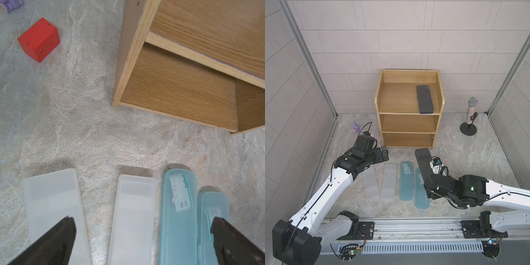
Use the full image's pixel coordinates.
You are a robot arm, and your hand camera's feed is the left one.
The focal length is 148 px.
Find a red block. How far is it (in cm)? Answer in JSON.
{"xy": [38, 39], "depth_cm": 23.7}
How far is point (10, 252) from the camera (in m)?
0.20
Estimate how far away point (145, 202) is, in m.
0.26
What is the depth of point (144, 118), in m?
0.31
